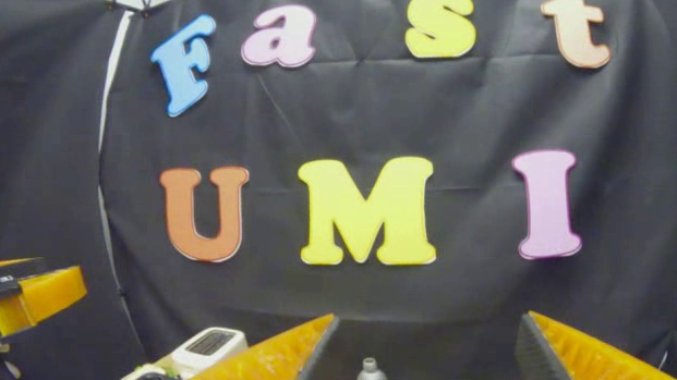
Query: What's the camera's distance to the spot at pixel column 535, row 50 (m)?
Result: 0.782 m.
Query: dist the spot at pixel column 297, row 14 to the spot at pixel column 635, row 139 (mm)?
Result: 1102 mm.
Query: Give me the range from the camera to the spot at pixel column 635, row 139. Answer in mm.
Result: 666 mm.
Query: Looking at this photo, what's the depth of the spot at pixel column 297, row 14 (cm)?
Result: 101.1 cm.
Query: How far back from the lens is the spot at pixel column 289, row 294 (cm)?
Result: 92.7 cm.
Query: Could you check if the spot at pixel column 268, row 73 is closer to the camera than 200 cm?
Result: Yes.
